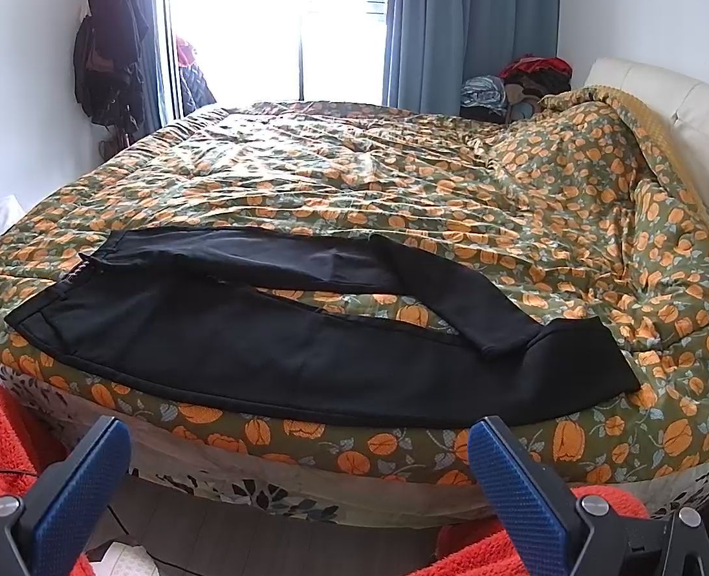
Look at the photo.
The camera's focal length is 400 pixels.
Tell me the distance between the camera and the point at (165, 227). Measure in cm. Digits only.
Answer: 74.6
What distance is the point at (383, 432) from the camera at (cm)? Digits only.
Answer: 40.2
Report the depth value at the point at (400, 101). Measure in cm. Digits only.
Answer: 239.1
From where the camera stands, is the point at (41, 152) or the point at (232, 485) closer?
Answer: point at (232, 485)
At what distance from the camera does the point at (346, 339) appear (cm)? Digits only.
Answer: 50.7
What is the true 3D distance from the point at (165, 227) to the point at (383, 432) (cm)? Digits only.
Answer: 61.0
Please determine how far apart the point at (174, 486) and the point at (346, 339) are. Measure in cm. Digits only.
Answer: 38.1
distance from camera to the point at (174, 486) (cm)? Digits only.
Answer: 54.3
